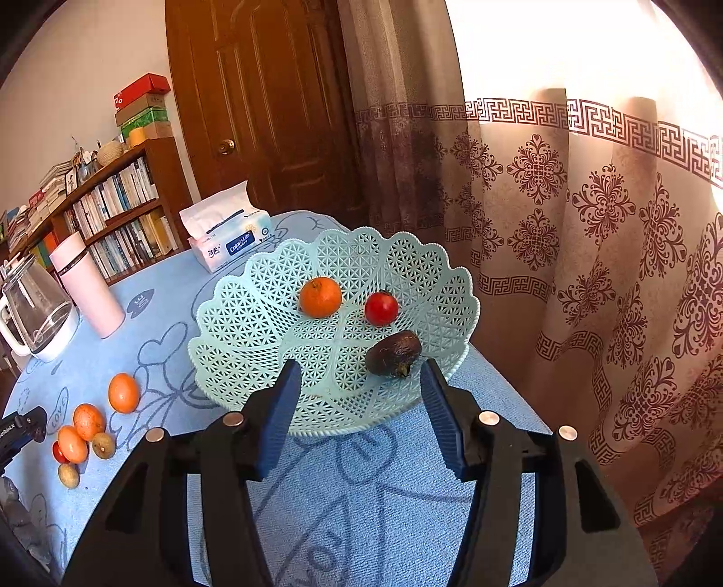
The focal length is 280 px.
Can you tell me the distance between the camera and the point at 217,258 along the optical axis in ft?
1.229

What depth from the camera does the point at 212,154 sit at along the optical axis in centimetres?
102.7

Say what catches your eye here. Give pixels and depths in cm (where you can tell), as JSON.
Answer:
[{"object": "red tomato", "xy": [381, 308], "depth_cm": 22.5}, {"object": "patterned curtain", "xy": [610, 226]}, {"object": "mint lattice basket", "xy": [253, 312], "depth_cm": 24.8}, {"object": "dark brown fruit", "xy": [392, 352], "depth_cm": 17.6}]

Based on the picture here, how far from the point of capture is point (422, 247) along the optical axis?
0.244m

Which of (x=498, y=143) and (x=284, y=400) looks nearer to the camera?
(x=284, y=400)

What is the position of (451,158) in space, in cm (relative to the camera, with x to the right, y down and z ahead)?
(27.5, -41.0, 72.2)

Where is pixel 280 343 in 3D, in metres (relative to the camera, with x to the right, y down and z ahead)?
(-0.070, 0.043, 0.240)

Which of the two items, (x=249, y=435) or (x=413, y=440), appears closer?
(x=249, y=435)

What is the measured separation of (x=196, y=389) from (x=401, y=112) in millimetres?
829

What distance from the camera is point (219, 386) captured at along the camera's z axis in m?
0.159

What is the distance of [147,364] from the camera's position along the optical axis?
238 mm

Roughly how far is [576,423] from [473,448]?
1.896ft

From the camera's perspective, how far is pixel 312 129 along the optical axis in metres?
1.063

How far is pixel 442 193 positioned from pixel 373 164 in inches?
10.22

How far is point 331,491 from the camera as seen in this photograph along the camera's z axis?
135mm

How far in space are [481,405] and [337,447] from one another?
9.9 cm

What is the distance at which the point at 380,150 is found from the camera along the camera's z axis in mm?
803

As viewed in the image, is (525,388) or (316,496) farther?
(525,388)
